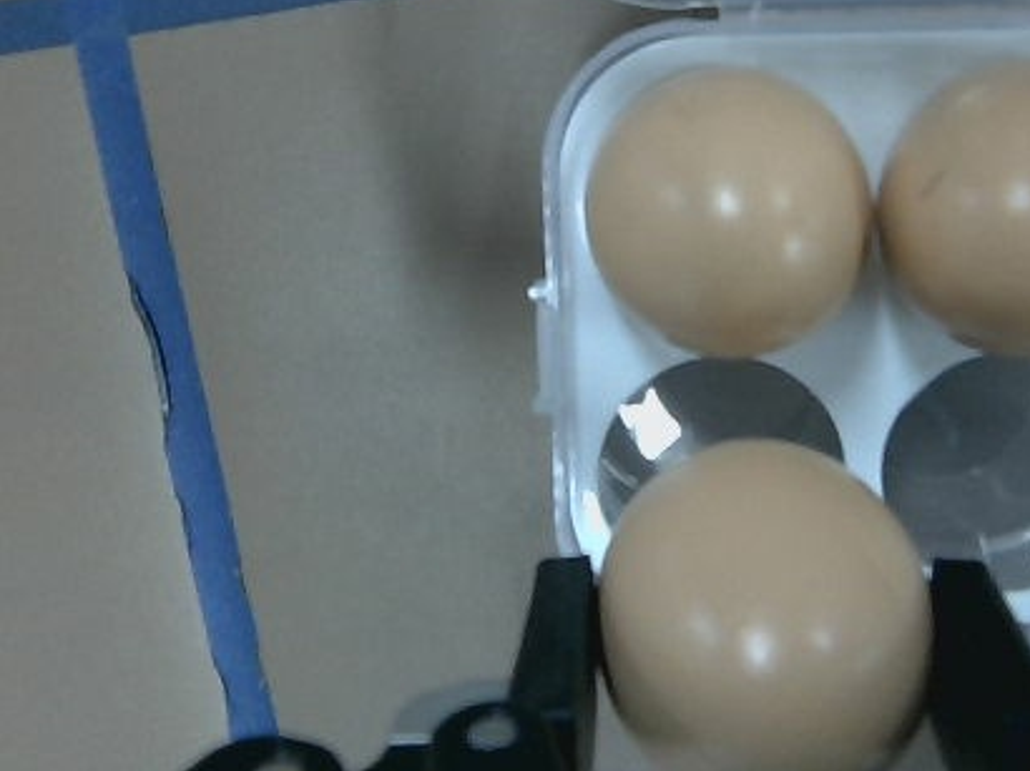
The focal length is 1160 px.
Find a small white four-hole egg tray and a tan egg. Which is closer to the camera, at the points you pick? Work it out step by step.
Small white four-hole egg tray: at (880, 64), depth ≈ 17.6 cm
Tan egg: at (764, 614), depth ≈ 13.1 cm
Compare the depths: 13.1 < 17.6
Closer: tan egg
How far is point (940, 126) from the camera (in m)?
0.162
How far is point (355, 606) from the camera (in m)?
0.230
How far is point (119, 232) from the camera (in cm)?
21.9
